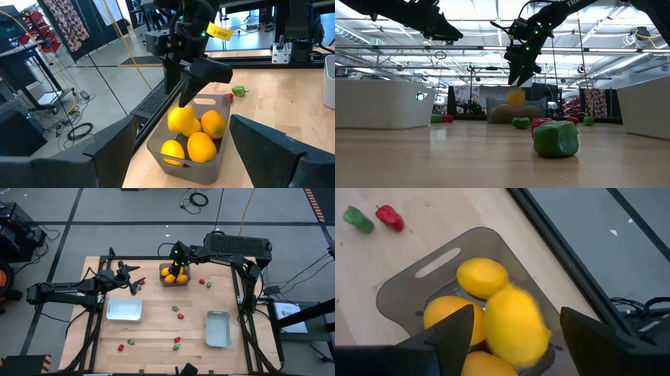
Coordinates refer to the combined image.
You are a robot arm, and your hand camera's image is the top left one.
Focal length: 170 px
Camera distance of the spot at (47, 22), in cm?

424.4 cm

how far away is the spot at (99, 80) from the camera in this shot
Give it in cm.

332.9 cm

Compute the depth of the dark grey translucent basket at (210, 105) in camera coordinates. Give it in cm.

42.6 cm

In terms of distance to the camera, which is greater: the spot at (200, 130) or the spot at (248, 35)?

The spot at (248, 35)

Between the yellow lemon at (182, 119) and the spot at (136, 143), which is at greater depth?

The spot at (136, 143)

